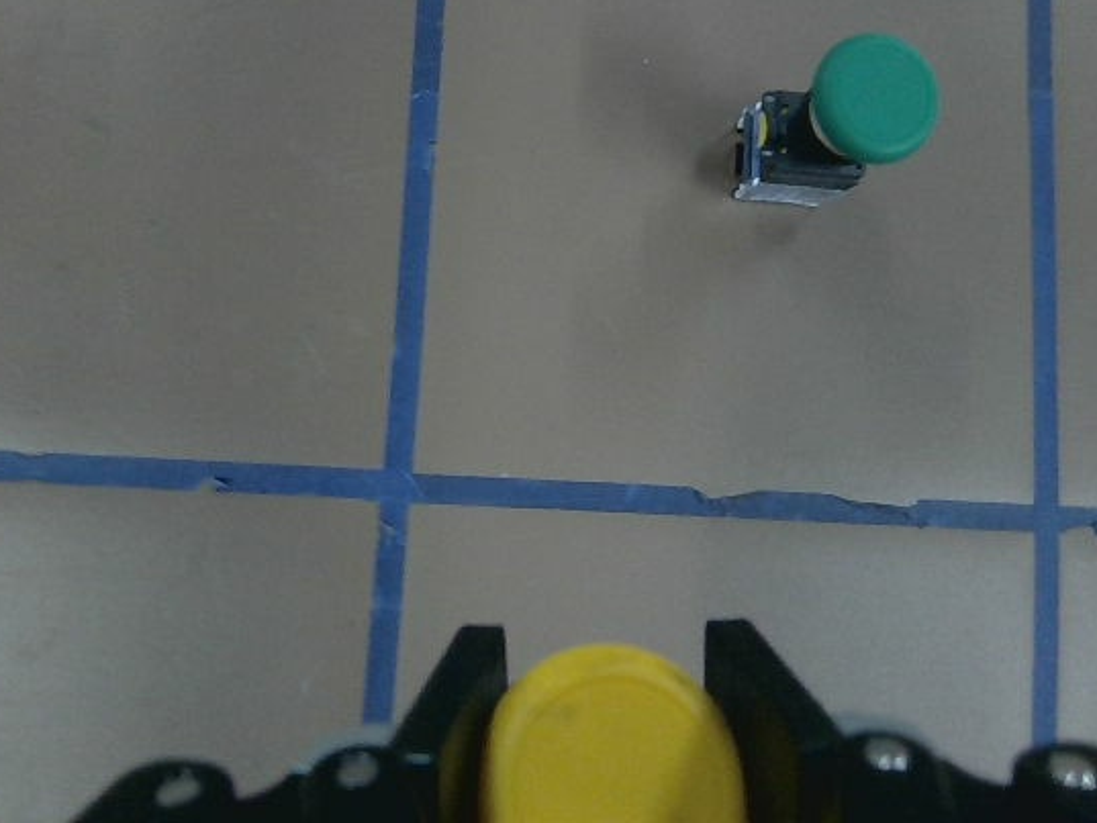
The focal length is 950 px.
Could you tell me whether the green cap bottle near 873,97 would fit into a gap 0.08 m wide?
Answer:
yes
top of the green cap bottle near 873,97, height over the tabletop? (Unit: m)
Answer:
0.075 m
